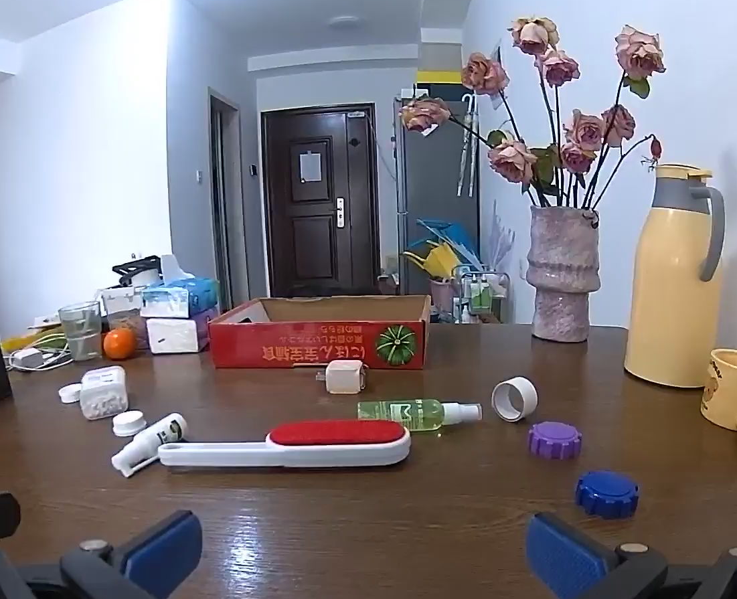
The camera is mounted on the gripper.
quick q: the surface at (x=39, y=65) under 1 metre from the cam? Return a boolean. false
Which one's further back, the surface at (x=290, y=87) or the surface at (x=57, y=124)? The surface at (x=290, y=87) is further away.
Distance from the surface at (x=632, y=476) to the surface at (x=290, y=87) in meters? roughly 5.13 metres
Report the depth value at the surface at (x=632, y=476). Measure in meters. 0.38 metres or so.
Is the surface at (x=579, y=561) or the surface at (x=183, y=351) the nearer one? The surface at (x=579, y=561) is the nearer one.
